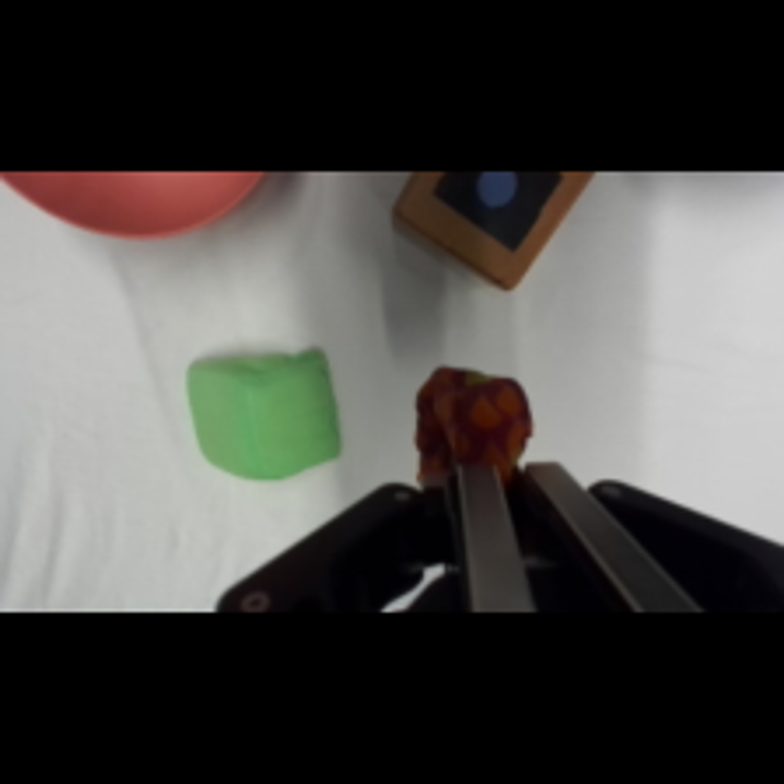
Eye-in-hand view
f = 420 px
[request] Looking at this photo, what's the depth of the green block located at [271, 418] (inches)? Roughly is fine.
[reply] It's roughly 11 inches from the lens.
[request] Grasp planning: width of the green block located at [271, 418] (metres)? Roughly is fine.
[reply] Roughly 0.10 metres.
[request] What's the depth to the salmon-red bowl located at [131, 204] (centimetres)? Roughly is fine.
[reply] It's 25 centimetres away.
